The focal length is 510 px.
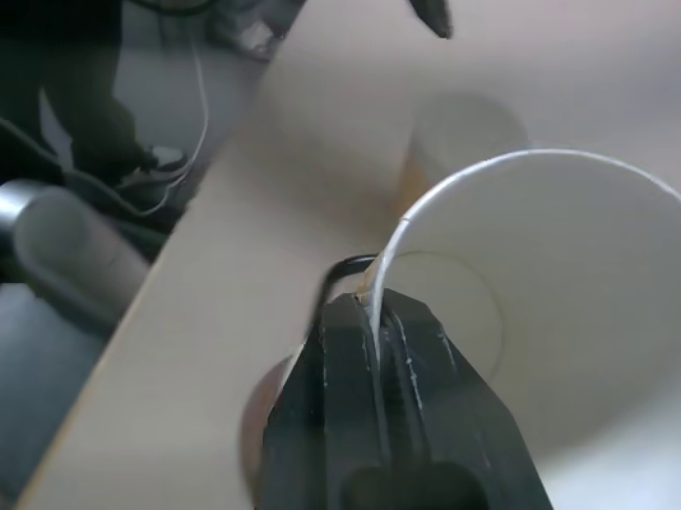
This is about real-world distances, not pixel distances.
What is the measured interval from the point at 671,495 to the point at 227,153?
32.7 cm

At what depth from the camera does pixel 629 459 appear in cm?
10.4

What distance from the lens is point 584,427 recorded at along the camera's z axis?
4.62 inches

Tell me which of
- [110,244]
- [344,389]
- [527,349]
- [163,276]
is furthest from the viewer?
[110,244]

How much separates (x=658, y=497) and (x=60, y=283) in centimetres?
43.4

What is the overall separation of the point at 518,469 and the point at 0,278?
46.4 cm

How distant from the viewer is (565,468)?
11.3cm

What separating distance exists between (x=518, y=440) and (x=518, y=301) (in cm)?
8.5

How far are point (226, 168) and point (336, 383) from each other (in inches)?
12.24

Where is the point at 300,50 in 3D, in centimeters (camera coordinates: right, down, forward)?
(-3.5, -17.7, 43.6)

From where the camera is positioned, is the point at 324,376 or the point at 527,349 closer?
the point at 324,376

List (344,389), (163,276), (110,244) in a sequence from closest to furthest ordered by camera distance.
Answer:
(344,389)
(163,276)
(110,244)

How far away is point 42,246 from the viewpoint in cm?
39.2

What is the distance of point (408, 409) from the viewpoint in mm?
62

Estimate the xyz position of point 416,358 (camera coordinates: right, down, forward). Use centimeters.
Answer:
(1.0, 1.4, 6.7)

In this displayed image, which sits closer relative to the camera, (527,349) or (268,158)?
(527,349)

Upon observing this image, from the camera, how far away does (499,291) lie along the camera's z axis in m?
0.143

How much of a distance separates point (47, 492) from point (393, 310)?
9.59 inches

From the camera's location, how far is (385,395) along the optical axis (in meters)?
0.067

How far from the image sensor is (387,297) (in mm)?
81

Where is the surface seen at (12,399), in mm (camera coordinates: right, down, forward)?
(-549, 242, 809)

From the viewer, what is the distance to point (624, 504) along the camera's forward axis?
9.8cm
